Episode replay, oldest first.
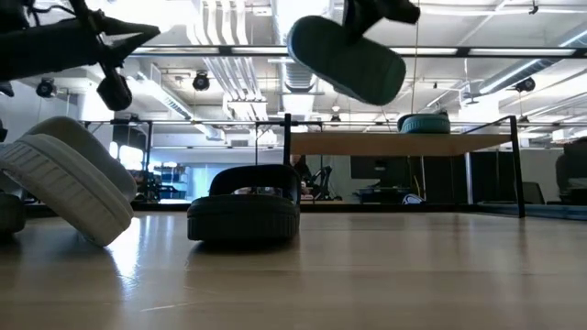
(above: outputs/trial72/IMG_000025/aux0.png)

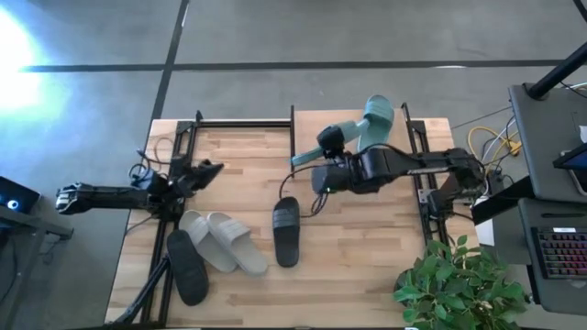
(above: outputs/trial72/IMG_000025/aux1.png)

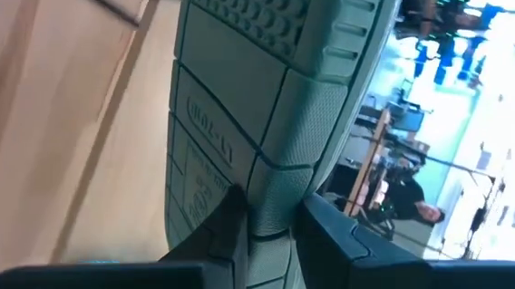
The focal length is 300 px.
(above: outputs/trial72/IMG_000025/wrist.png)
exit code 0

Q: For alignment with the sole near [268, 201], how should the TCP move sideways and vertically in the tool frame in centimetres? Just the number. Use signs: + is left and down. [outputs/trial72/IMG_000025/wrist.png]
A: 0.4, -1.0
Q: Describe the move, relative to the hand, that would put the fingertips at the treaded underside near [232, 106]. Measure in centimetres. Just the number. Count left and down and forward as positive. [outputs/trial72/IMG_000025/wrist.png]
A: 1.6, -3.4, 0.7
